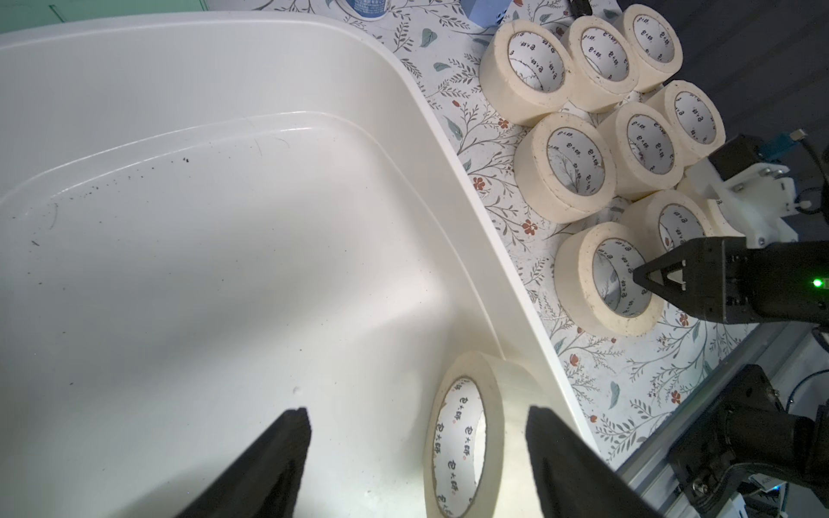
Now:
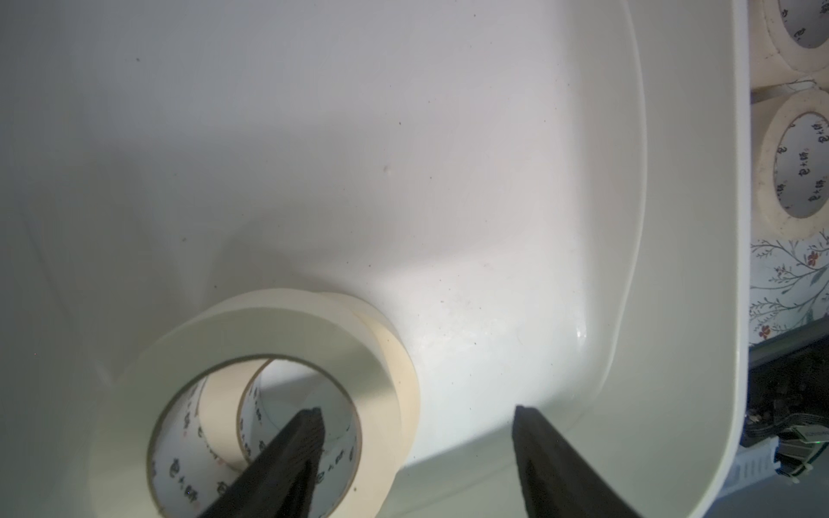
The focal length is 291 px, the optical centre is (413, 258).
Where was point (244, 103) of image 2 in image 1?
[164, 389]
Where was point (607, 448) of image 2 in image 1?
out of view
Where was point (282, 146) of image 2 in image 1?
[200, 412]
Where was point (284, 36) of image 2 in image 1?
[194, 326]
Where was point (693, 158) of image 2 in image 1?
[515, 331]
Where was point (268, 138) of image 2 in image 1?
[187, 410]
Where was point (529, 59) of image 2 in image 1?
[394, 268]
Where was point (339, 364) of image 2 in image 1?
out of view
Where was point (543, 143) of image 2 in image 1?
[423, 323]
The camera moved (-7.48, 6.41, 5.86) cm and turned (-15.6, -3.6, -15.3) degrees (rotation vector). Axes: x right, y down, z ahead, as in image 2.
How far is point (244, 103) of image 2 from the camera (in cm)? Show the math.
In image 1: (164, 389)
Lens distortion: small, but non-square pixels can throw off triangulation
Depth ≈ 16.7 cm
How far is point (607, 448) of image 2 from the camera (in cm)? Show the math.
In image 1: out of view, so can't triangulate
Depth ≈ 20.7 cm
